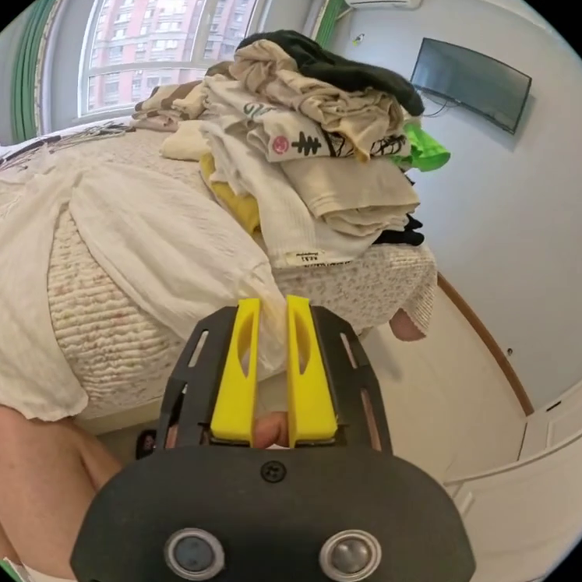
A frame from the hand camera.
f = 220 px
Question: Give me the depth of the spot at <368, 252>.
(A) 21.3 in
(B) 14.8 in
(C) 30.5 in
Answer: (B) 14.8 in

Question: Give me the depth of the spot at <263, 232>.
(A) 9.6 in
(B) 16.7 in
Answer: (A) 9.6 in

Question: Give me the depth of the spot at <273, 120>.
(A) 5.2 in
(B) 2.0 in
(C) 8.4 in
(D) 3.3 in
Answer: (C) 8.4 in

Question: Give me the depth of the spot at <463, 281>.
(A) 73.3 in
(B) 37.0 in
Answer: (A) 73.3 in

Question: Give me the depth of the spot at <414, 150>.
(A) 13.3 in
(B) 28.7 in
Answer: (A) 13.3 in

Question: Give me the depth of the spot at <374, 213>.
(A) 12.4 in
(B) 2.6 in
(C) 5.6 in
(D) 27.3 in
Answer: (A) 12.4 in

